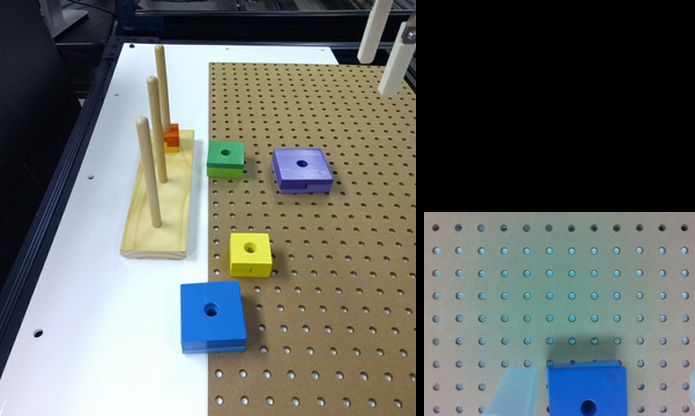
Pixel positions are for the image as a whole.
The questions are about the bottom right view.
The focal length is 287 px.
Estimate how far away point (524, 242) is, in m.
0.33
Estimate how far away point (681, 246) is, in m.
0.33
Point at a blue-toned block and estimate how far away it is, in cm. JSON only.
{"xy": [587, 388], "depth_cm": 29.6}
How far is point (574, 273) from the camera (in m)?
0.33
